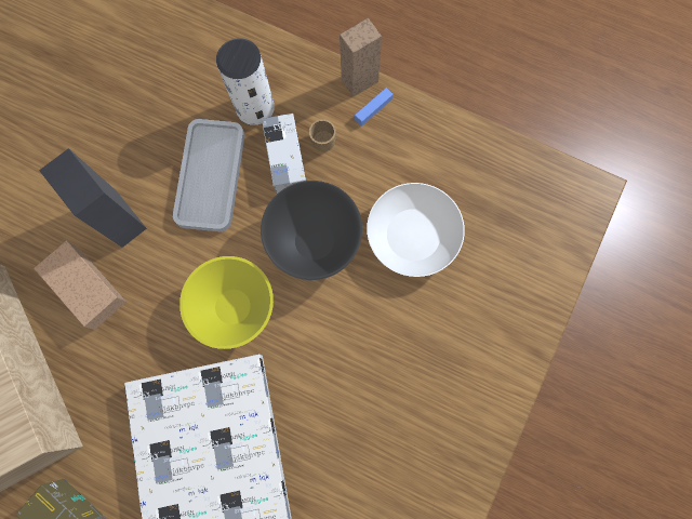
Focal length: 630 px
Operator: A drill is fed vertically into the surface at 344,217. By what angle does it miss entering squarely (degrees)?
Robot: 51
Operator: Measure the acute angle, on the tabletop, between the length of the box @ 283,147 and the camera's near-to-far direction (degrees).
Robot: 7
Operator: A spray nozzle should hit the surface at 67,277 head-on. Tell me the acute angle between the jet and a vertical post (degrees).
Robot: 0
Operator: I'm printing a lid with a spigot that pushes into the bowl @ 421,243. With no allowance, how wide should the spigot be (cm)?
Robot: 12
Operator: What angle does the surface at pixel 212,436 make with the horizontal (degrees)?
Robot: 0
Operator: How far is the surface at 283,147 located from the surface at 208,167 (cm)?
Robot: 11
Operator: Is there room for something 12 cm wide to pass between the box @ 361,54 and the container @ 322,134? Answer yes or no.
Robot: no
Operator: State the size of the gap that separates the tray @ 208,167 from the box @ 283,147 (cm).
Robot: 3
